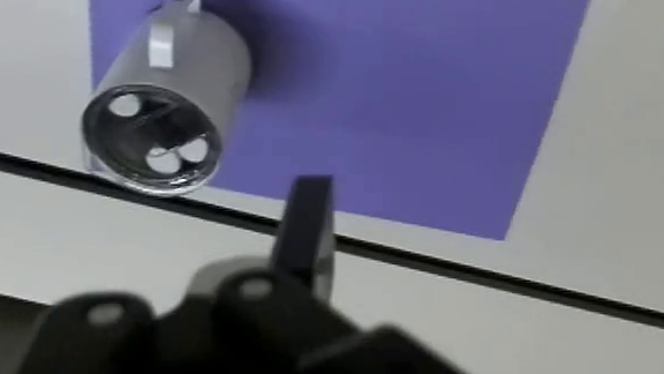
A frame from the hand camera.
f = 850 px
- Edge to edge, how wide is the lid seen at 153,137? Measure in cm. Tell me briefly.
- 8.4 centimetres or so.
